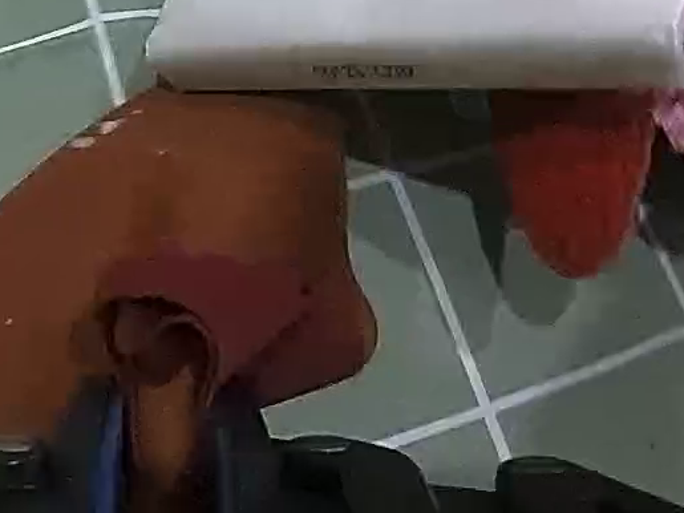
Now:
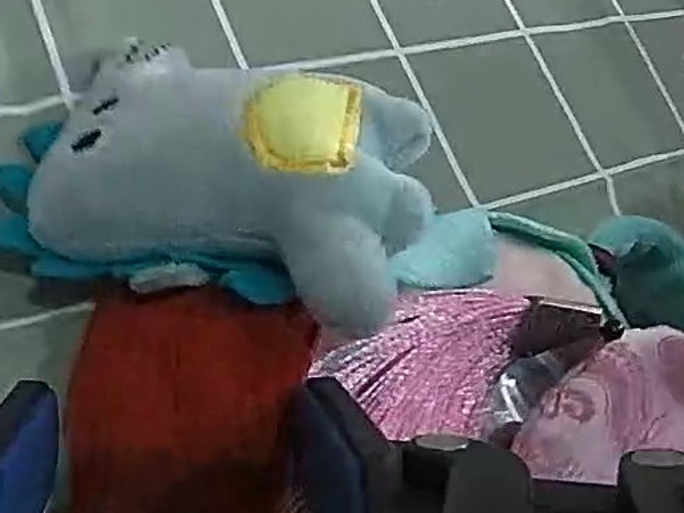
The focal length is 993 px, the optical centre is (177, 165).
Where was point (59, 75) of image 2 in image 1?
out of view
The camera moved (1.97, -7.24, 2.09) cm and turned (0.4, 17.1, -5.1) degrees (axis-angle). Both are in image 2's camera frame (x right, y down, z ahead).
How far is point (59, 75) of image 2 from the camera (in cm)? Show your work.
In image 1: out of view, so can't triangulate
Depth ≈ 22.6 cm
